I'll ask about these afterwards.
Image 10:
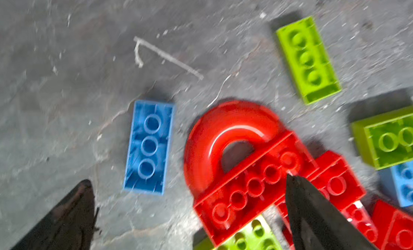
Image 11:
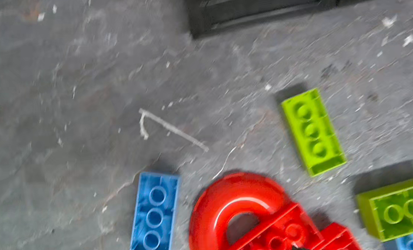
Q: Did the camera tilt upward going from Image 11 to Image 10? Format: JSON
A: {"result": "no"}
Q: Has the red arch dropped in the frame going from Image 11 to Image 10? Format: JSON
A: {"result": "no"}
